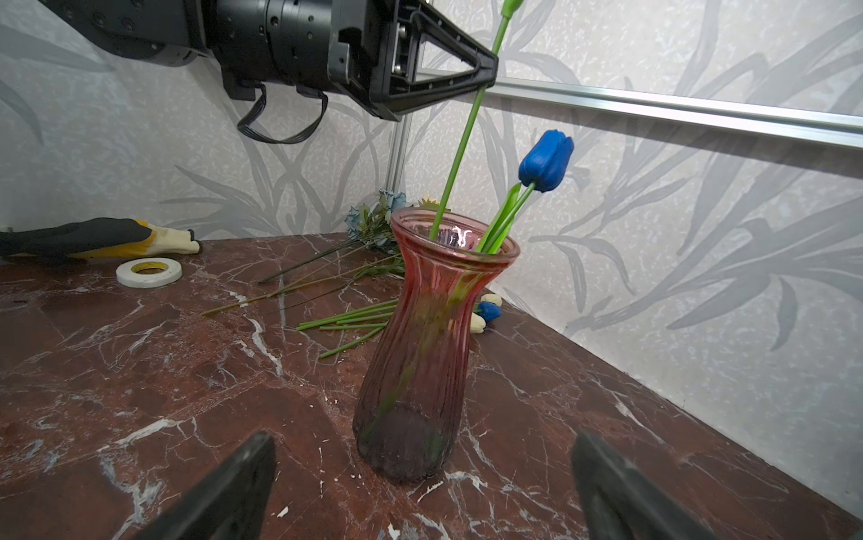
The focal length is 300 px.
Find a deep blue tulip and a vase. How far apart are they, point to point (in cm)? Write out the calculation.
Deep blue tulip: at (544, 164), depth ≈ 22.7 cm
Vase: at (411, 392), depth ≈ 24.7 cm
Gap across the image ≈ 19.5 cm
Depth gap = 24.7 − 22.7 = 2.0 cm
Straight-line distance = √(gap across the image² + depth gap²) = √(19.5² + 2.0²) = 19.6 cm
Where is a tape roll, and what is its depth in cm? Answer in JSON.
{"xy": [142, 272], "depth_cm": 44.9}
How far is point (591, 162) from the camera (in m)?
0.563
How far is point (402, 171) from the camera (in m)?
0.908
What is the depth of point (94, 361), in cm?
31.3
